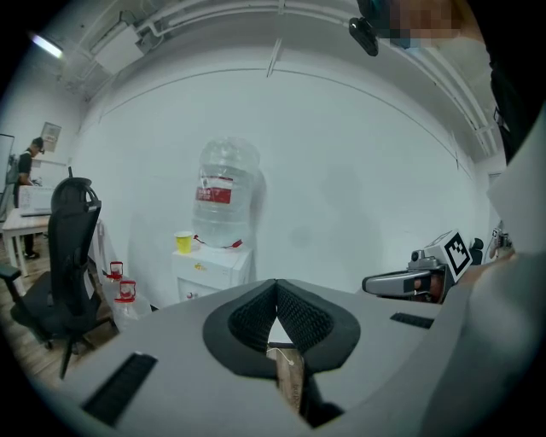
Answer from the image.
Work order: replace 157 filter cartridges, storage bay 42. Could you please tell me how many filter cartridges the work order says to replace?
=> The work order says to replace 157 filter cartridges.
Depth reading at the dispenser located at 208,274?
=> Approximately 43.4cm.
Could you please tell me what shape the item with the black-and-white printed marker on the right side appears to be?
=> It appears to be shaped like a cube or box.
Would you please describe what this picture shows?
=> A wide fisheye view from a gripper shows a white-walled room with a large water bottle on a white dispenser, a black office chair, and a person standing by a table at the far left.
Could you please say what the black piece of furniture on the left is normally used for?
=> Sitting on
